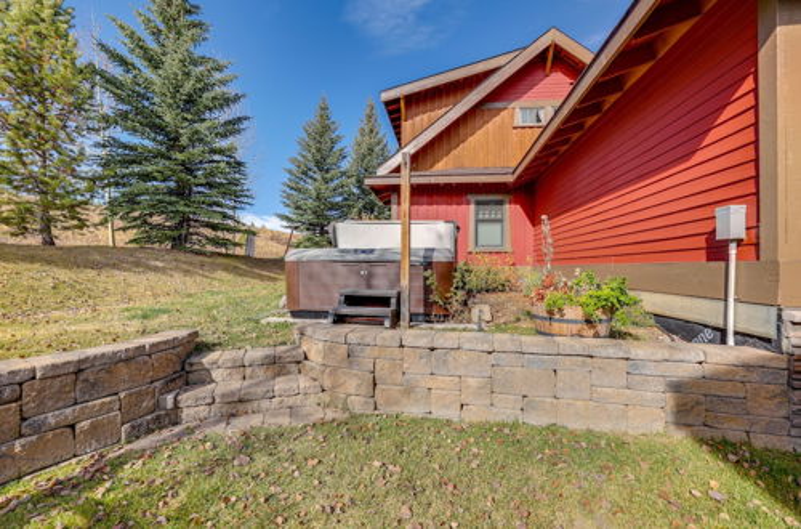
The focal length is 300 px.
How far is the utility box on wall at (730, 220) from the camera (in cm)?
247.9
